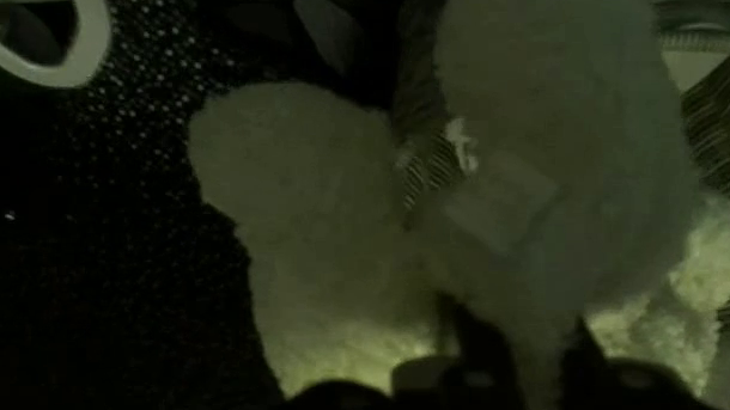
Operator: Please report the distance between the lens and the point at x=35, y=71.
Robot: Around 31.7 centimetres.
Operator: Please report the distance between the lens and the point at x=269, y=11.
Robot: Around 68.3 centimetres.
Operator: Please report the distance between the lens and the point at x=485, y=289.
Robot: Around 15.3 centimetres.
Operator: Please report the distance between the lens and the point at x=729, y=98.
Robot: Around 61.7 centimetres.
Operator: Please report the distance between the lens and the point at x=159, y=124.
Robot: Around 66.8 centimetres.
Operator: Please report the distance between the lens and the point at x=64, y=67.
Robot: Around 31.1 centimetres.
